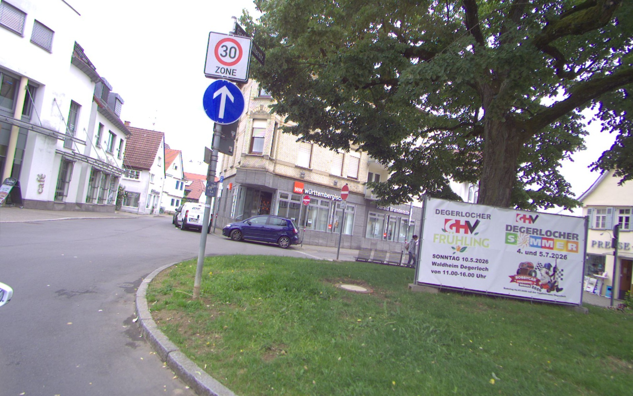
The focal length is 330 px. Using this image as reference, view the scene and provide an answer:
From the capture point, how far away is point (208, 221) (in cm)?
1989

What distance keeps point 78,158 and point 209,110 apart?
21013mm

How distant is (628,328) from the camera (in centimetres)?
588

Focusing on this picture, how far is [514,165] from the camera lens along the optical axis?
7843mm

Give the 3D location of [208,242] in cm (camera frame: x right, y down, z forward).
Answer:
(-482, 150, 1439)

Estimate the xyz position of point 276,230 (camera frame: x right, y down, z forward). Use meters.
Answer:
(-2.17, 1.16, 17.01)

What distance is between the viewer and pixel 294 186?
67.6 ft

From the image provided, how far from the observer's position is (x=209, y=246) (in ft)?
41.4

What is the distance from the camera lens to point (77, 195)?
21749 mm

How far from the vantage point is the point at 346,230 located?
77.2ft

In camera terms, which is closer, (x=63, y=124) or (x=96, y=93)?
(x=63, y=124)

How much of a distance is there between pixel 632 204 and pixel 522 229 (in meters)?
17.2

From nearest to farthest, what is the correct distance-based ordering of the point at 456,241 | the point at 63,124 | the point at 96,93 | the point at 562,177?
the point at 456,241, the point at 562,177, the point at 63,124, the point at 96,93

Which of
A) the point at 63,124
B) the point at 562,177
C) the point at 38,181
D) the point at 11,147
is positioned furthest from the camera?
the point at 63,124

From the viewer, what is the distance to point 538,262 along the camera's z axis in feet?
22.5

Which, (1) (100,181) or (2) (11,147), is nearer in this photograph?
(2) (11,147)

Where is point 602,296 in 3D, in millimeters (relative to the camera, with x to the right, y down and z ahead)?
(16523, 4983, 18913)

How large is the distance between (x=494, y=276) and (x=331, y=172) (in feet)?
53.3

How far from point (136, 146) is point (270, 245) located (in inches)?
1127

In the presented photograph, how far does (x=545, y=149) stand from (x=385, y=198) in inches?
222

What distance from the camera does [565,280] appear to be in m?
6.84

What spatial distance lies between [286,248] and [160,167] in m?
30.4

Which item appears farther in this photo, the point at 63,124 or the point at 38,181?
the point at 63,124
